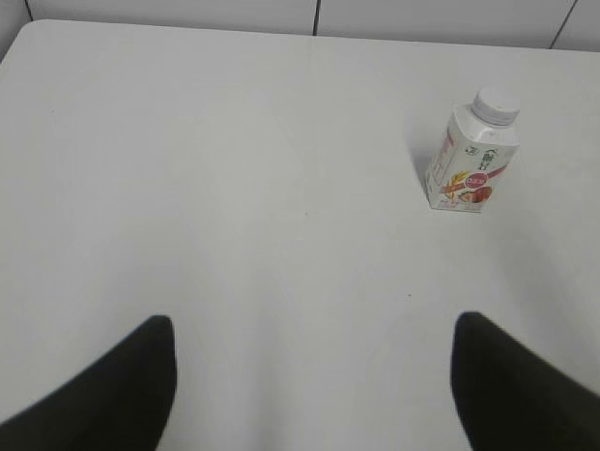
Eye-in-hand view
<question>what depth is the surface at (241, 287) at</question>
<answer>40.3 centimetres</answer>
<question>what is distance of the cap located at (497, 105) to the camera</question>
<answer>41.4 centimetres</answer>
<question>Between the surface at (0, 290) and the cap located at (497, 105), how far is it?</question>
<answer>43.9 centimetres</answer>
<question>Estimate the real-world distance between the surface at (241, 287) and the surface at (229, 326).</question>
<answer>3.6 centimetres</answer>
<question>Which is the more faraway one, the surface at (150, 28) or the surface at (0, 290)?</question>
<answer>The surface at (150, 28)</answer>
